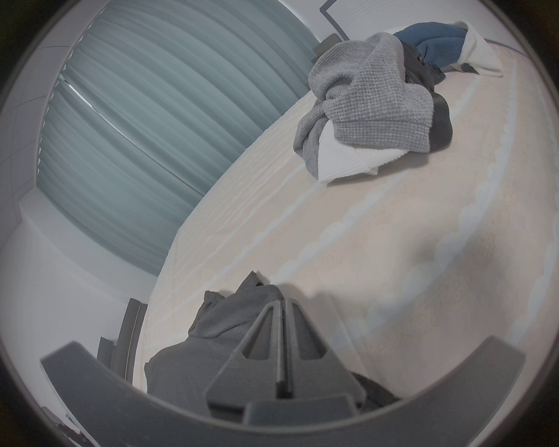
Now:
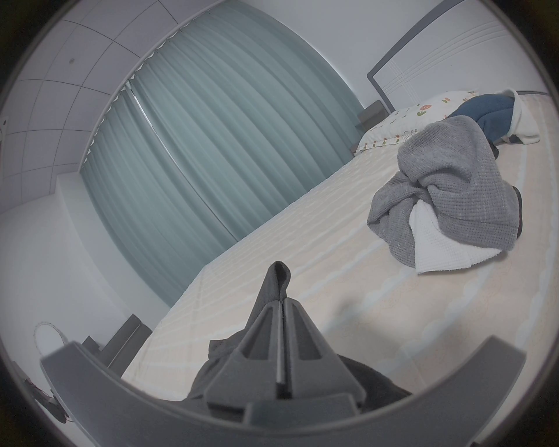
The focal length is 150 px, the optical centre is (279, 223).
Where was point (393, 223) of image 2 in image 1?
[309, 143]
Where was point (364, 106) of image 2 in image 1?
[320, 40]
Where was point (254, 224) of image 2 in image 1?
[216, 175]
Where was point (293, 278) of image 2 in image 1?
[238, 212]
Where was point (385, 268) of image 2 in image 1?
[302, 185]
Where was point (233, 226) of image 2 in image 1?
[197, 183]
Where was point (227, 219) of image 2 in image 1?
[189, 177]
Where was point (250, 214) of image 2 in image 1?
[211, 167]
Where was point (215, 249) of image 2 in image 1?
[185, 210]
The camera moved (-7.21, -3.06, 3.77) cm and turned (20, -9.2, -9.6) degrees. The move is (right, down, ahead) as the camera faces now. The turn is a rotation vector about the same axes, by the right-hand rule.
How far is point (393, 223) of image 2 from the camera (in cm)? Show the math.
Same point in image 1: (309, 143)
Lens distortion: too large to triangulate
Depth by eye: about 18.5 cm
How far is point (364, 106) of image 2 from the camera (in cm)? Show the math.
Same point in image 1: (320, 40)
Lens distortion: too large to triangulate
Depth by eye: about 107.8 cm
